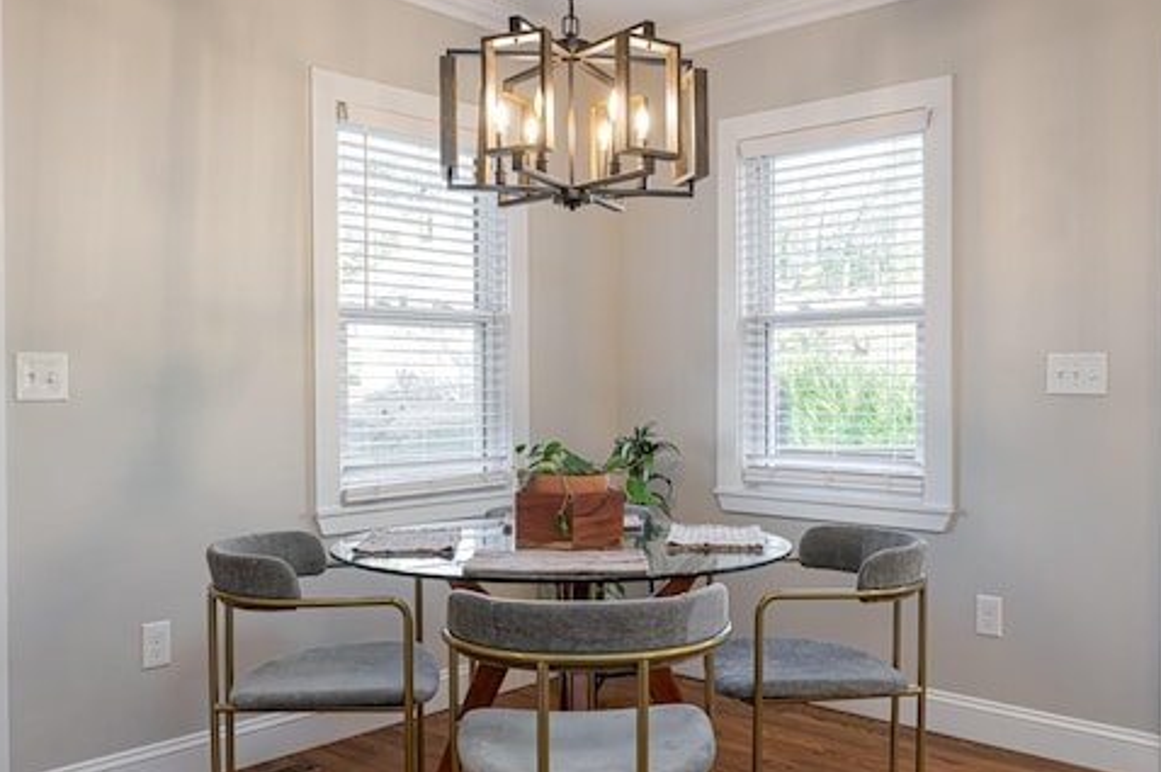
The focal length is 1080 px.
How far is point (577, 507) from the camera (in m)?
2.537
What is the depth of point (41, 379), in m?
2.779
